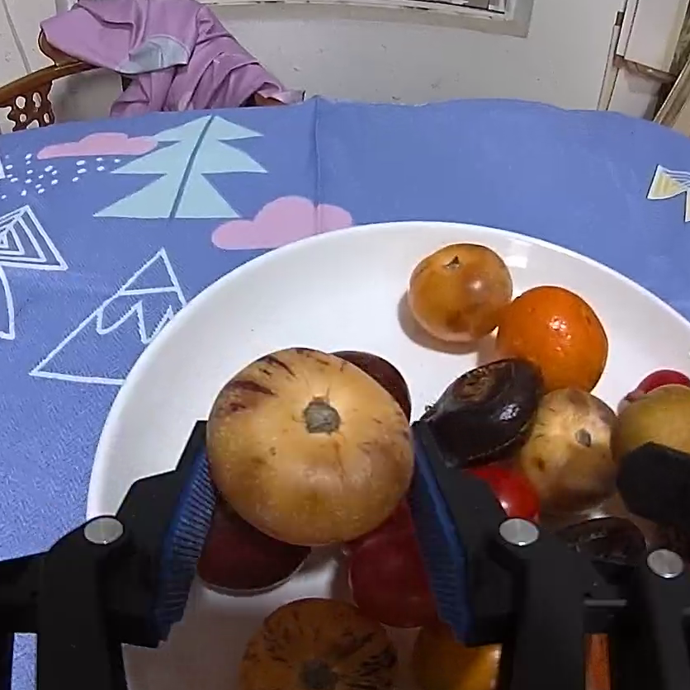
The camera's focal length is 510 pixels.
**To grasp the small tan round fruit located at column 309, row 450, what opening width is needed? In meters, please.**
0.045 meters

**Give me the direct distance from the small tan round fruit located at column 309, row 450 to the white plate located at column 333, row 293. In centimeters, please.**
12.7 centimeters

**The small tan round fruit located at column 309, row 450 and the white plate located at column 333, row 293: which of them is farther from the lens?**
the white plate

